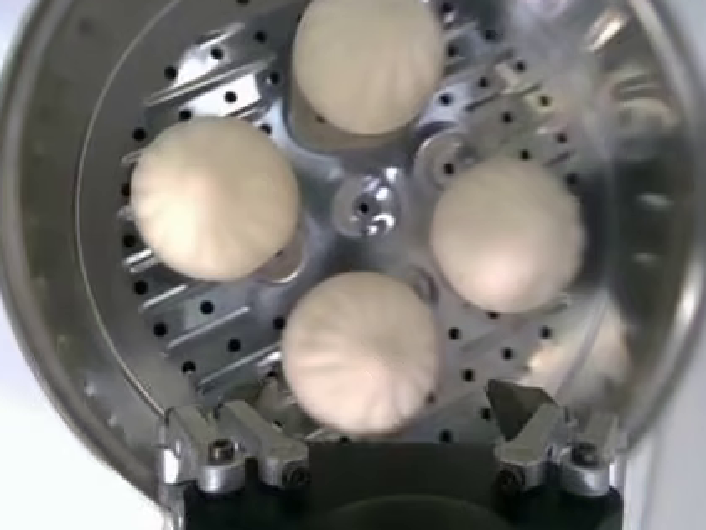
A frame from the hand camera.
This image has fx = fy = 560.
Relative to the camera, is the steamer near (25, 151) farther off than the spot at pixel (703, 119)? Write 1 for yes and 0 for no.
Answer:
0
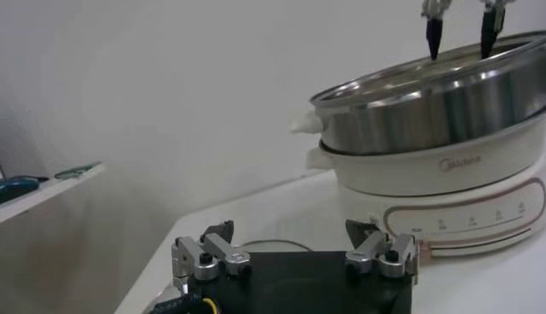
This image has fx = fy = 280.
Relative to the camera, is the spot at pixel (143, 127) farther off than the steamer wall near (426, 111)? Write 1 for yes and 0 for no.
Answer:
1
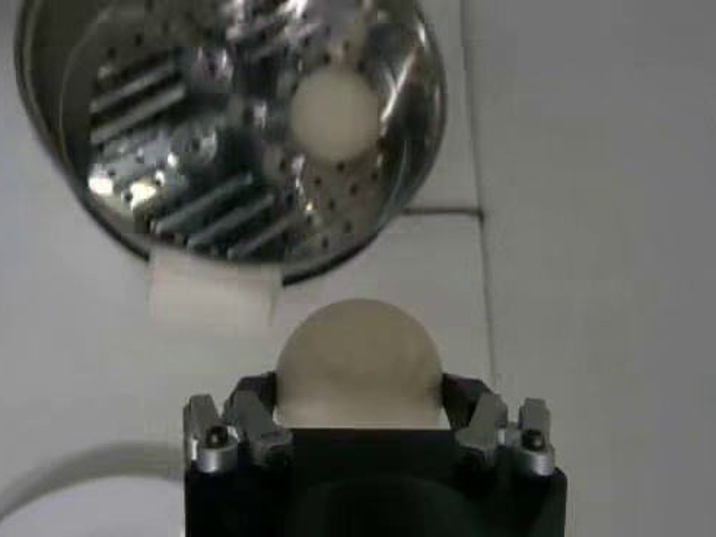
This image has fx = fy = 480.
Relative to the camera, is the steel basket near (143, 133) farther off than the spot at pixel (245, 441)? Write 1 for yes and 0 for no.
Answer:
1
